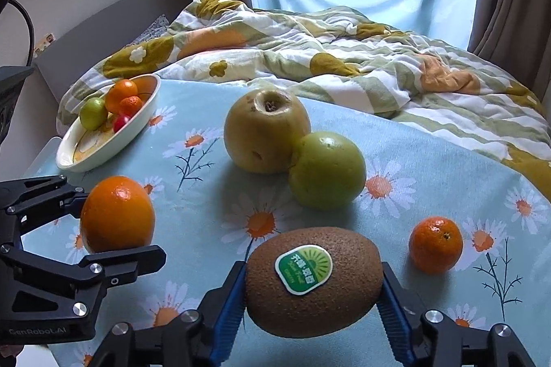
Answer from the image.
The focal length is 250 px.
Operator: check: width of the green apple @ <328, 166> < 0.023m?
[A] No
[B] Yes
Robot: [A]
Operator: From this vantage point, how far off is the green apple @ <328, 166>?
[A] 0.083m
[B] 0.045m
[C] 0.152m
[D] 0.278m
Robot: [C]
